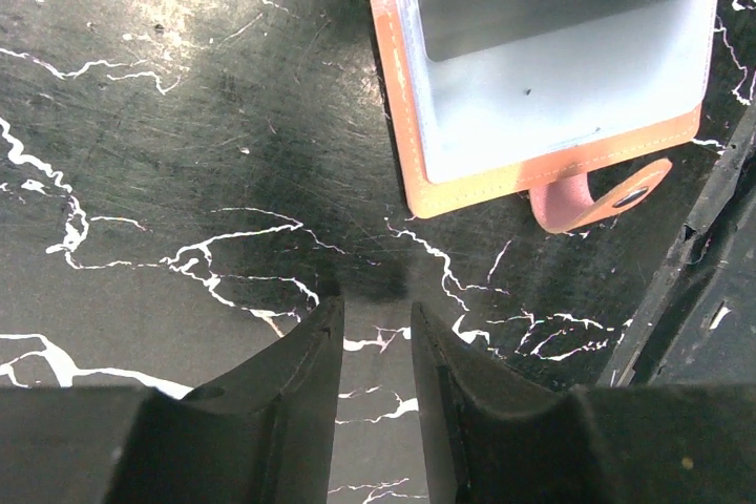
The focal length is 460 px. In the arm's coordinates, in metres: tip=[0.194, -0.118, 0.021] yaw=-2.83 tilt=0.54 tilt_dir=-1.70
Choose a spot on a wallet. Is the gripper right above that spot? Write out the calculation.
Wallet: at (545, 89)
Where the gripper would land: (369, 302)
Offset right in the image ≈ 0.050 m
Offset up in the image ≈ 0.068 m
Image right, in the arm's axes = (cos(yaw), sin(yaw)) = (cos(-2.83), sin(-2.83)) = (-0.952, -0.307)
Image up, in the arm's axes = (-sin(yaw), cos(yaw)) = (0.307, -0.952)
Move = offset right × image right + offset up × image up = 0.050 × (-0.952, -0.307) + 0.068 × (0.307, -0.952) = (-0.027, -0.080) m
Goal = tip + move = (0.194, -0.118) + (-0.027, -0.080) = (0.167, -0.198) m
Length of the move = √((-0.027)² + (-0.080)²) = 0.084 m
Lined up (within 0.02 m)? 0.084 ≥ 0.02, so no
